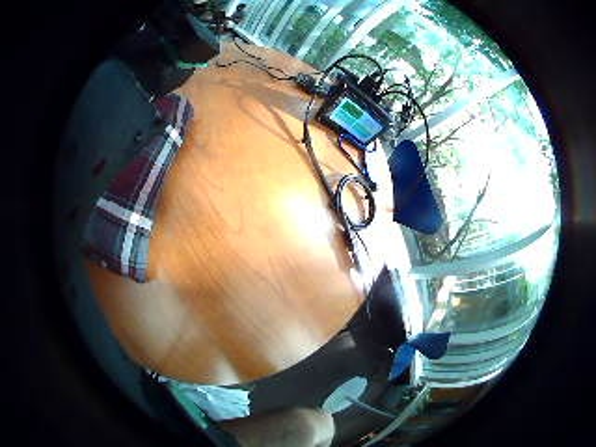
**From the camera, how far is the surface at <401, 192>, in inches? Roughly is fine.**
Around 12 inches.

